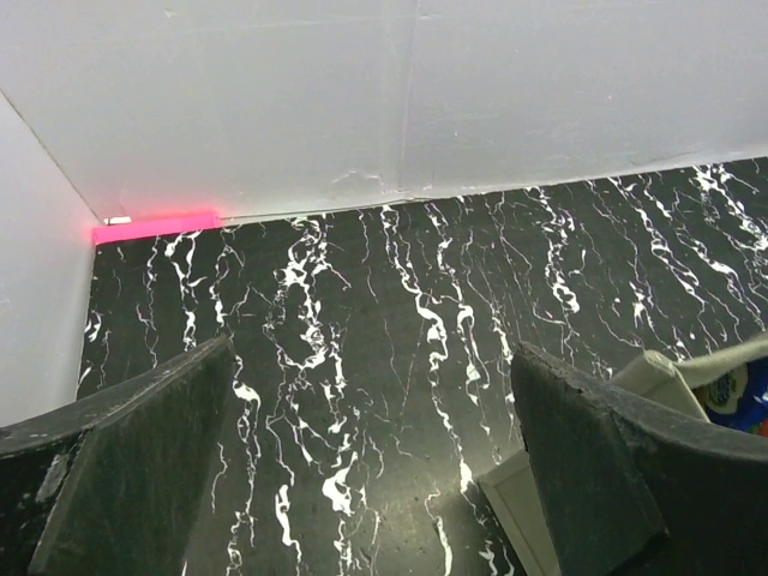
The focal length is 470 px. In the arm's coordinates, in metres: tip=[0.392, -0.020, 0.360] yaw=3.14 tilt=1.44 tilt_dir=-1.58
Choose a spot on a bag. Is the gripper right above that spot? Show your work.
Bag: at (666, 375)
Going straight down, the gripper lands at: (356, 509)
Gap right in the picture ≈ 0.128 m
Gap up in the picture ≈ 0.012 m
Picture right, in the arm's axes = (cos(yaw), sin(yaw)) = (cos(3.14), sin(3.14)) = (-1.000, 0.002)
Picture up, in the arm's axes = (-sin(yaw), cos(yaw)) = (-0.002, -1.000)
Move = gap right · picture right + gap up · picture up = 0.128 · (-1.000, 0.002) + 0.012 · (-0.002, -1.000) = (-0.128, -0.012) m
New position = tip + move = (0.392, -0.020) + (-0.128, -0.012) = (0.264, -0.032) m
Distance to move = √((-0.128)² + (-0.012)²) = 0.129 m
Lined up (within 0.02 m)? 0.129 ≥ 0.02, so no
